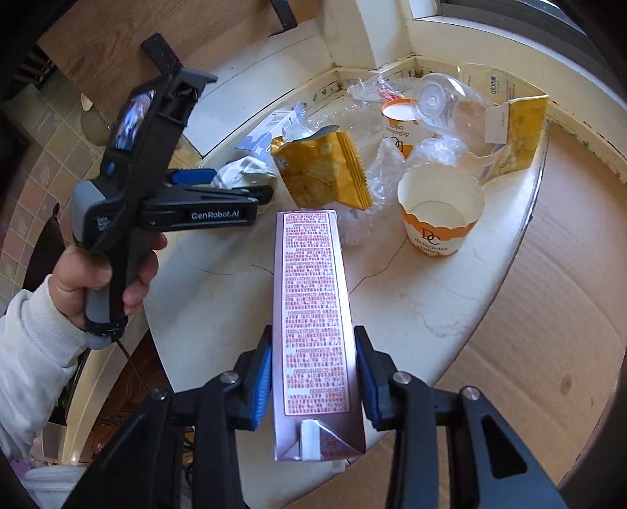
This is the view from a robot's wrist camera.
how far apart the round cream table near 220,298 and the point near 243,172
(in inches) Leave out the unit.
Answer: 4.9
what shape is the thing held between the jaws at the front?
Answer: it's a long rectangular box.
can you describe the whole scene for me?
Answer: a black gripper in the foreground holds a long pinkish-purple box covered in small print. behind it, a pale curved surface holds paper cups, a gold wrapper and clear plastic packaging. on the left, a hand in a light sleeve grips a second black device, and there's cardboard on the right and a tiled floor on the far left.
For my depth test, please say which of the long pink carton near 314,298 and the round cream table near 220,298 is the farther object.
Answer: round cream table
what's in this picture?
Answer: a gripper is holding a long box over a pale curved surface with empty packaging and paper cups on it, while a hand holds another gripper device on the left.
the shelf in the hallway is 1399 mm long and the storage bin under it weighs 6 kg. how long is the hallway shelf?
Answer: the hallway shelf is 1399 mm long.
